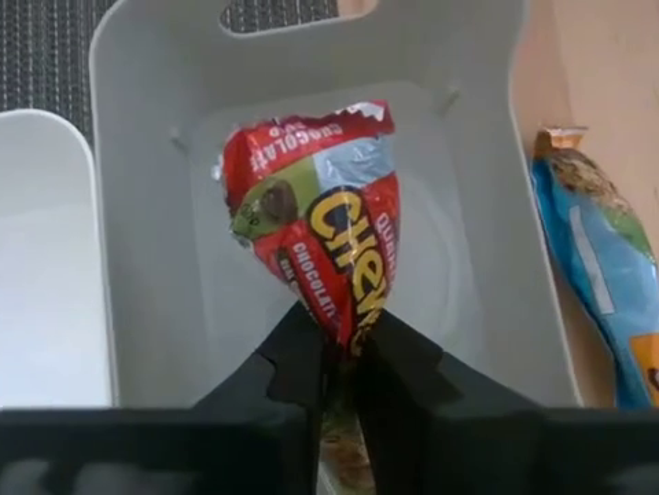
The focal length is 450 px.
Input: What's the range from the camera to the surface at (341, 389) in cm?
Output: 9
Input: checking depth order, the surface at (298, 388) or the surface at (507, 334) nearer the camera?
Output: surface at (298, 388)
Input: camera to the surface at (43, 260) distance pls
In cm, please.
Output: 20
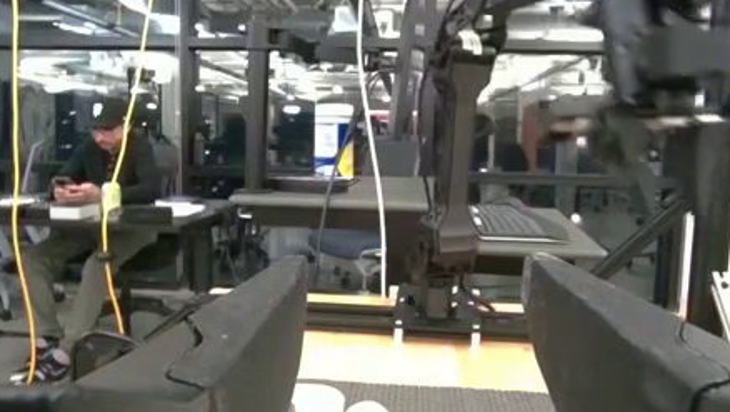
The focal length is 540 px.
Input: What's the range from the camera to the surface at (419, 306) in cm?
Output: 81
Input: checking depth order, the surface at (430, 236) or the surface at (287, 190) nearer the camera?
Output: surface at (430, 236)
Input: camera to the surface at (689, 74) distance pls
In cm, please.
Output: 41
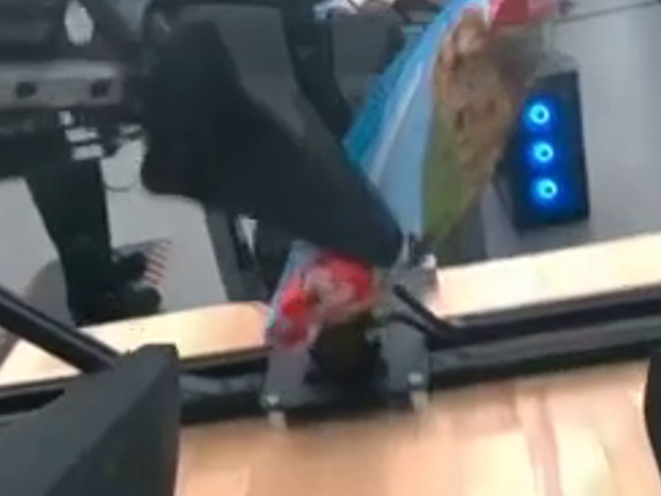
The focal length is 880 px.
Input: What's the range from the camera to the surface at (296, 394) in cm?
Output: 66
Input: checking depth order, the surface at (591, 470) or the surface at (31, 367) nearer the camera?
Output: surface at (591, 470)
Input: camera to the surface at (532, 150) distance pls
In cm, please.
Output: 280
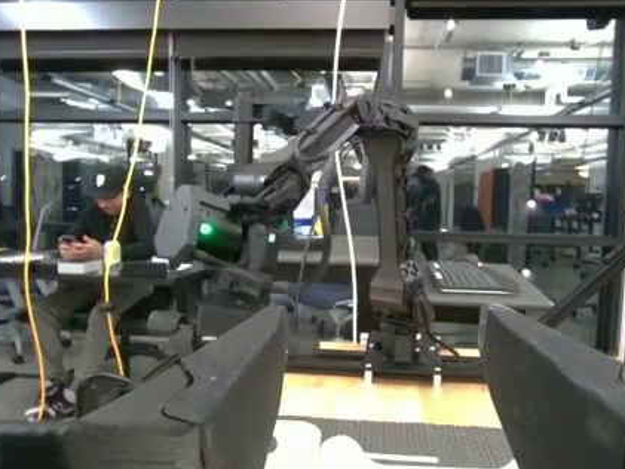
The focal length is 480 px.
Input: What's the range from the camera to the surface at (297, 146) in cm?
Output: 54
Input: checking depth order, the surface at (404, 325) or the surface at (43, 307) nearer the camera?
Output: surface at (404, 325)
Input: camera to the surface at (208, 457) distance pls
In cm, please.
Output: 6
